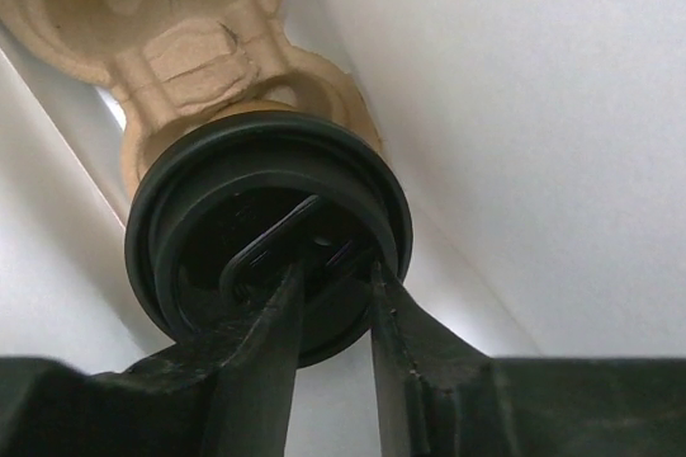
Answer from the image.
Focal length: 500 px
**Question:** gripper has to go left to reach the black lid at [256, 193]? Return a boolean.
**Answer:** true

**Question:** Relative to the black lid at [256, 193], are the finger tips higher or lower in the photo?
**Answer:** lower

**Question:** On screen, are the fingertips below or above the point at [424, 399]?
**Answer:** above

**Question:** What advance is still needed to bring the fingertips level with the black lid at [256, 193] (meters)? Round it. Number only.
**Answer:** 0.02

